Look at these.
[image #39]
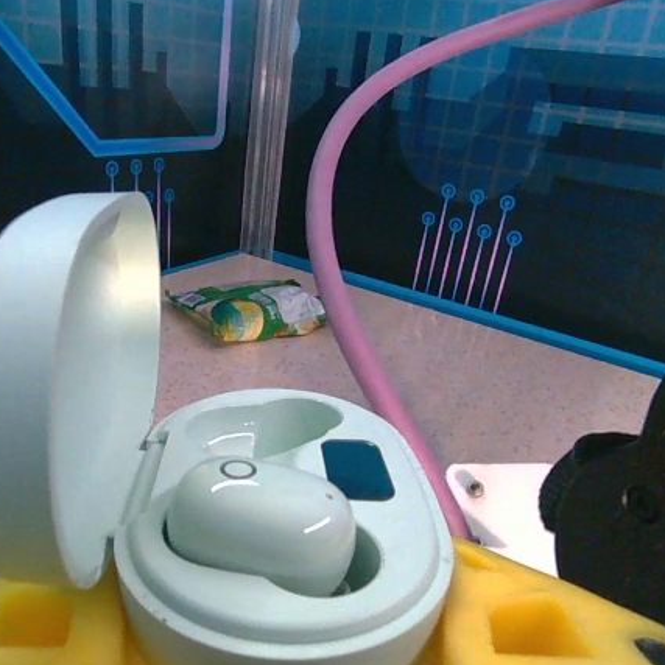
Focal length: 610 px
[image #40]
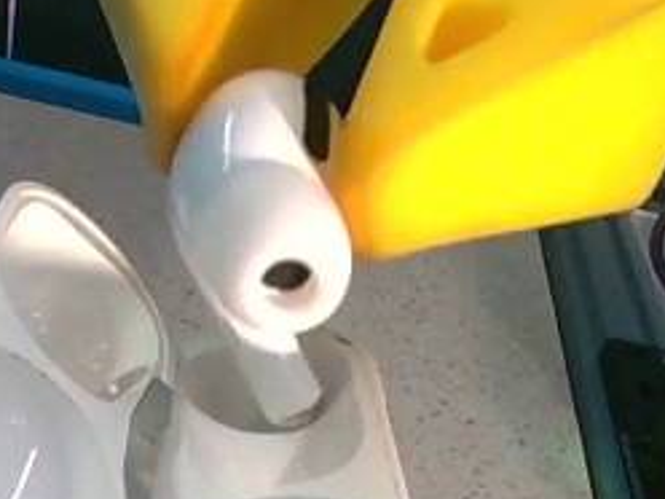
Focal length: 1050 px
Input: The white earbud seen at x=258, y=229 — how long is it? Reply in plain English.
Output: That's around 2.6 centimetres.
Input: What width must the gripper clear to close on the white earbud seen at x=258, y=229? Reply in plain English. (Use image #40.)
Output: About 1.2 centimetres across.
